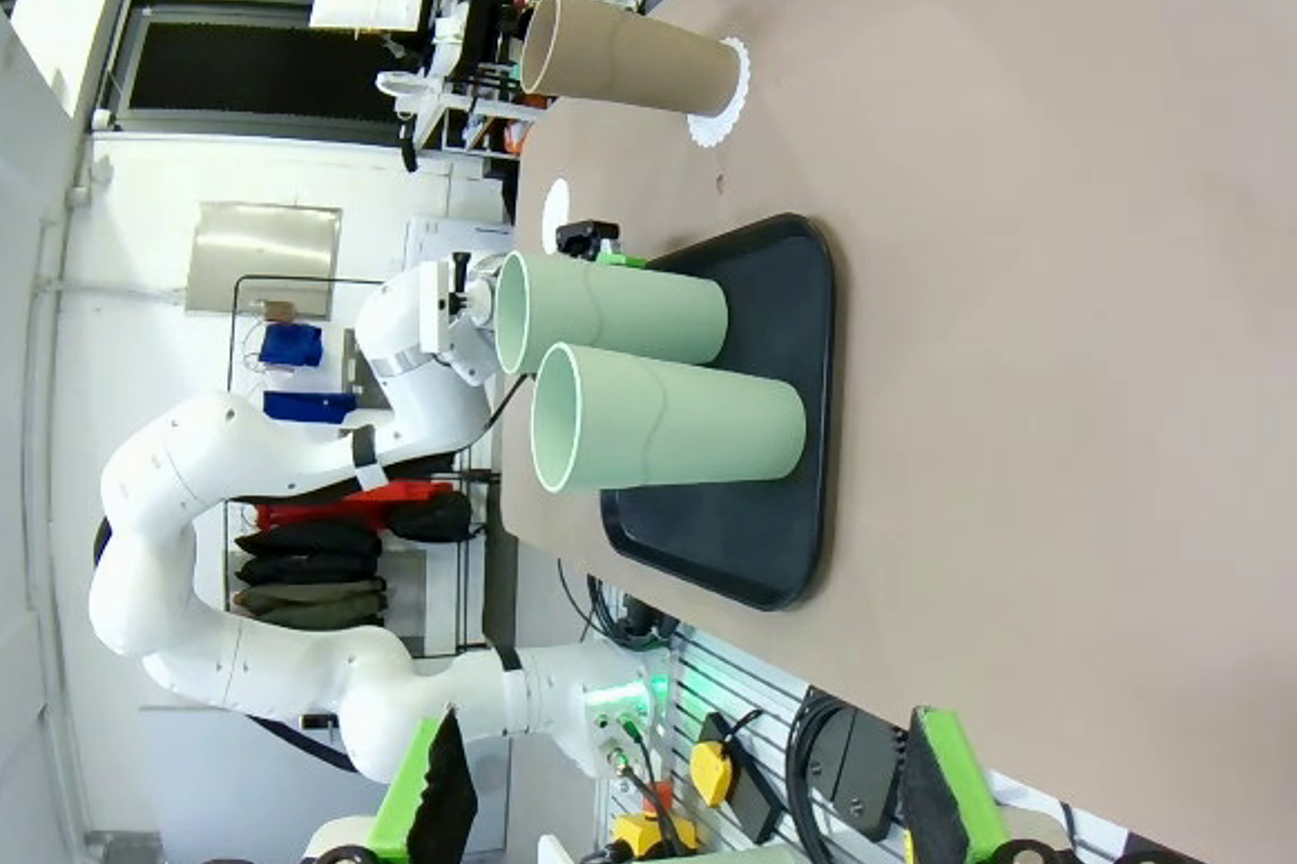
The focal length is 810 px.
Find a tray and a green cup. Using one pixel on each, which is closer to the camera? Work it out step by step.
Tray: pixel (744, 541), depth ≈ 57.4 cm
Green cup: pixel (621, 420), depth ≈ 44.1 cm
Compare the depths: 44.1 < 57.4
Closer to the camera: green cup
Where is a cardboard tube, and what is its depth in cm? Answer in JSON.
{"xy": [590, 50], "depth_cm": 51.1}
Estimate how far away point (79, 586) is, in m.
3.505
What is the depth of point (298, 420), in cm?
374.4
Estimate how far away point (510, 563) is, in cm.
435.2
